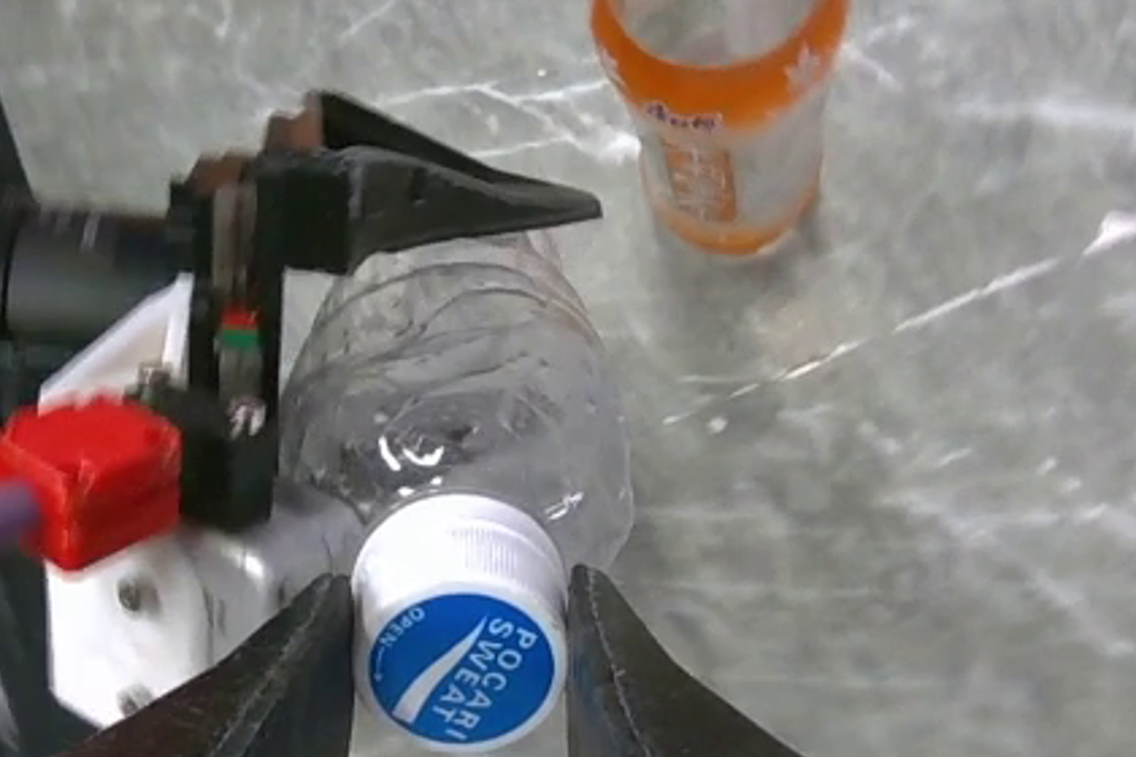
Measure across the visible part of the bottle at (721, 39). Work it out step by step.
Physical size ~ 5.9 cm
Endpoints: (596, 39), (839, 39)
Size in pixels = 839 - 596 = 243 px
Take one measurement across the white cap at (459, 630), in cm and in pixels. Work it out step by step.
Physical size ~ 3.4 cm
Endpoints: (459, 496), (459, 752)
Size in pixels = 752 - 496 = 256 px
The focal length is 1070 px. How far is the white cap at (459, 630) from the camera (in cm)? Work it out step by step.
Distance = focal length * physical size / size in pixels = 1070 * 3.4 / 256 = 14.2 cm
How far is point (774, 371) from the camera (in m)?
0.419
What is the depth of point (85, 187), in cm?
49.9
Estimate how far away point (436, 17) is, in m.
0.458
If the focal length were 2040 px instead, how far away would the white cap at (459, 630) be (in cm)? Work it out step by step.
Distance = focal length * physical size / size in pixels = 2040 * 3.4 / 256 = 27.1 cm
